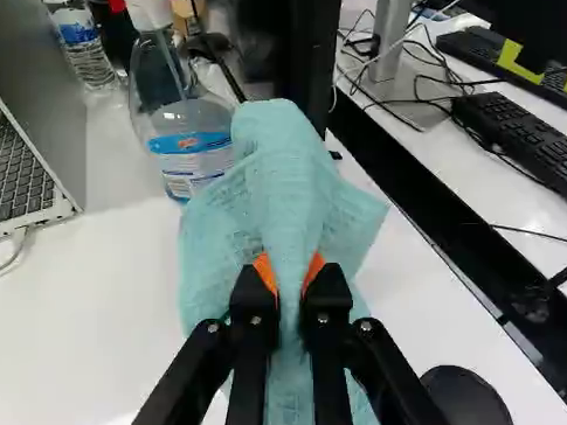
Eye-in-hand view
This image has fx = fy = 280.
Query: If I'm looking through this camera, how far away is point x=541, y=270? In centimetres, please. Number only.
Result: 31.4
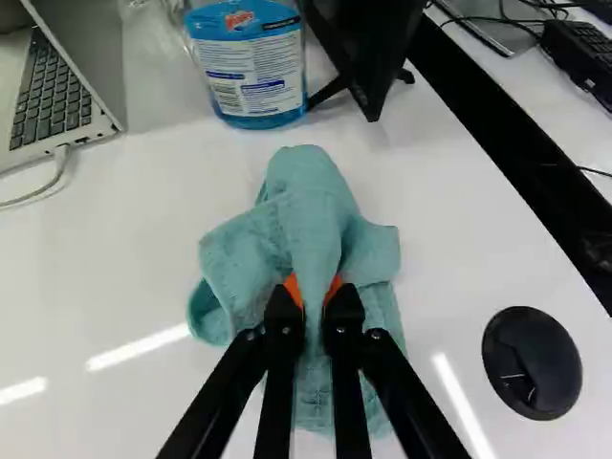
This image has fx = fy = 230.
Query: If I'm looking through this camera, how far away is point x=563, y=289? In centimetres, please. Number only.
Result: 21.1
